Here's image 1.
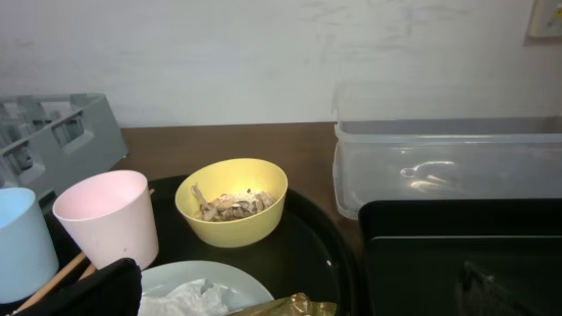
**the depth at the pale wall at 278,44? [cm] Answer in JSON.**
{"value_cm": 55.7}

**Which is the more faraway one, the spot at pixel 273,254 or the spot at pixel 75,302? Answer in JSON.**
{"value": "spot at pixel 273,254"}

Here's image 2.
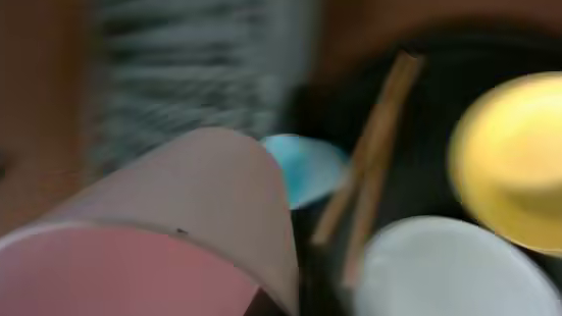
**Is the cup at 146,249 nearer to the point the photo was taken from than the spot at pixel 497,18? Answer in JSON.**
{"value": true}

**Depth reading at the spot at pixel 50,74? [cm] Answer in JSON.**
{"value_cm": 74.3}

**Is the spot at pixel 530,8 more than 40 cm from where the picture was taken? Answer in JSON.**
{"value": false}

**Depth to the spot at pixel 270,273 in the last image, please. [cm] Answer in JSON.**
{"value_cm": 7.1}

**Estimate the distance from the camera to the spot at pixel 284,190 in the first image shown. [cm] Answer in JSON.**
{"value_cm": 36.4}

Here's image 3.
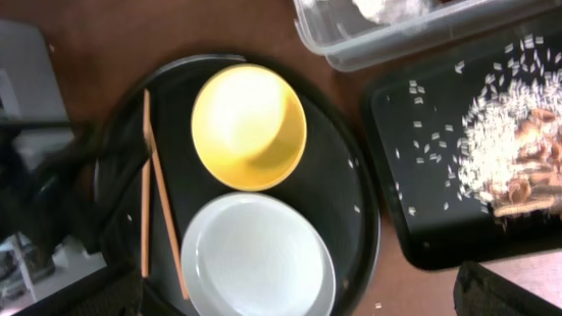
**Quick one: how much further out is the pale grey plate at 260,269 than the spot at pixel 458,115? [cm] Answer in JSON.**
{"value_cm": 8.1}

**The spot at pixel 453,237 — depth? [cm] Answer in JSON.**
{"value_cm": 31.8}

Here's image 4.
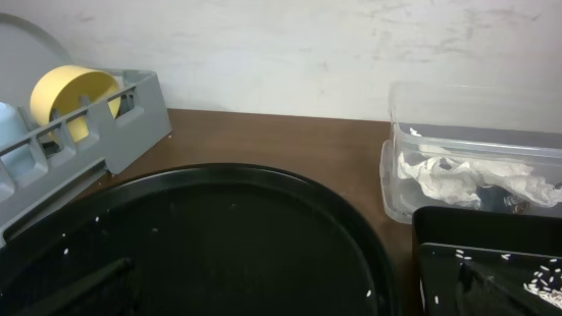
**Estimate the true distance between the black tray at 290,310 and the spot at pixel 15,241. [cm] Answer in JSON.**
{"value_cm": 26.8}

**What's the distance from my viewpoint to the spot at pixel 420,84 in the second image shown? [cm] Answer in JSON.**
{"value_cm": 29.8}

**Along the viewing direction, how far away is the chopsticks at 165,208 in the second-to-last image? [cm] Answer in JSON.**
{"value_cm": 41.6}

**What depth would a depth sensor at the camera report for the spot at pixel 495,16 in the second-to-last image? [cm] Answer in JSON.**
{"value_cm": 28.4}

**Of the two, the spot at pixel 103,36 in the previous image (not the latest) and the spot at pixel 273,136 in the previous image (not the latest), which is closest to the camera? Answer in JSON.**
{"value": "spot at pixel 273,136 in the previous image (not the latest)"}

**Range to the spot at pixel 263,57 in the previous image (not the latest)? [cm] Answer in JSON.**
{"value_cm": 36.0}

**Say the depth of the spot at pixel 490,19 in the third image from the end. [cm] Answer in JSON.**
{"value_cm": 25.9}

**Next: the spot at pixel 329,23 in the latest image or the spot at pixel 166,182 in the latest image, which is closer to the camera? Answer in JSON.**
{"value": "spot at pixel 166,182 in the latest image"}

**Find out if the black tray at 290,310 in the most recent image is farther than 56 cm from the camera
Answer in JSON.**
{"value": false}

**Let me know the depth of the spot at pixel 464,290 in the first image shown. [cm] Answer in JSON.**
{"value_cm": 8.8}

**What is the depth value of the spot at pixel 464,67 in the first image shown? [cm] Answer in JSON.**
{"value_cm": 53.9}

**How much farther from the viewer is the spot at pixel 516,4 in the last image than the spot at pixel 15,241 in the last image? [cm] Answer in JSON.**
{"value_cm": 13.6}

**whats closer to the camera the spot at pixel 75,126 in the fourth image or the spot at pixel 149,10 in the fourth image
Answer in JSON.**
{"value": "spot at pixel 75,126 in the fourth image"}

